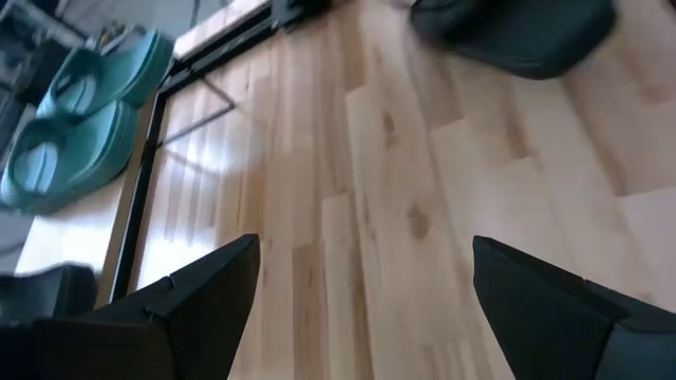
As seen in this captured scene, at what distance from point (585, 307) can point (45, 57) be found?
3.856m

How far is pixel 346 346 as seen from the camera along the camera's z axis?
334 millimetres

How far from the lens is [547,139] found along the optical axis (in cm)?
31.1

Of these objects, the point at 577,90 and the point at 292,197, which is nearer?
the point at 577,90

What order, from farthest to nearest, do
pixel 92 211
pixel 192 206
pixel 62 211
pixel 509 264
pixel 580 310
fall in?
pixel 192 206 → pixel 62 211 → pixel 92 211 → pixel 509 264 → pixel 580 310

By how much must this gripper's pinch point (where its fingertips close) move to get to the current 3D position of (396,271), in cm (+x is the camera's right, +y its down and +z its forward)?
(4.5, 5.9, 22.8)

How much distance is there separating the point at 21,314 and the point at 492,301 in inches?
15.82

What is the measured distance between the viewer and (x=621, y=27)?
31.4cm

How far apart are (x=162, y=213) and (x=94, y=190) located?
19.0cm

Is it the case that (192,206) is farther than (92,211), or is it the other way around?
(192,206)

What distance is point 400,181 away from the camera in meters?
0.371

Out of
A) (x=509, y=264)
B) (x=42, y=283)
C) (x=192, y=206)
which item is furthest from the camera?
(x=192, y=206)

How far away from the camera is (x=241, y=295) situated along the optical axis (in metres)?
0.090

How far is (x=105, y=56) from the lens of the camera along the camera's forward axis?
46.2 cm

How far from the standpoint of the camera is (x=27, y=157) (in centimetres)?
42.7

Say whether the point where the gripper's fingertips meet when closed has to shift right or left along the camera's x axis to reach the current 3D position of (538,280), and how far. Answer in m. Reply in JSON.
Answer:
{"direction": "right", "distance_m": 0.034}

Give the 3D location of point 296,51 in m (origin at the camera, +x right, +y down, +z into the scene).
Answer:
(-0.072, -0.231, 0.555)

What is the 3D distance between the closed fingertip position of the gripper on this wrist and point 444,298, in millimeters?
226

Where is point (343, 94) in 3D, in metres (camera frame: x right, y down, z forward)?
(0.005, -0.134, 0.465)

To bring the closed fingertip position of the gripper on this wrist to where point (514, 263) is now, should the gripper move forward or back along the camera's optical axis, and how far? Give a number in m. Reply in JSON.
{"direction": "back", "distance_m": 0.026}

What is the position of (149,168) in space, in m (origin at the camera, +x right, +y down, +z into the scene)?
(-0.368, -0.048, 0.656)

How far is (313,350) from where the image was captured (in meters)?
0.350

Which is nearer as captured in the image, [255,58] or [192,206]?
[192,206]

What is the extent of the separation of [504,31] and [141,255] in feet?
1.985

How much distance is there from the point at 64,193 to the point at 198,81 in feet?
1.223

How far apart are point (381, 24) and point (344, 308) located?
38.2 centimetres

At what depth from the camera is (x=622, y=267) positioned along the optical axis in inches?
9.91
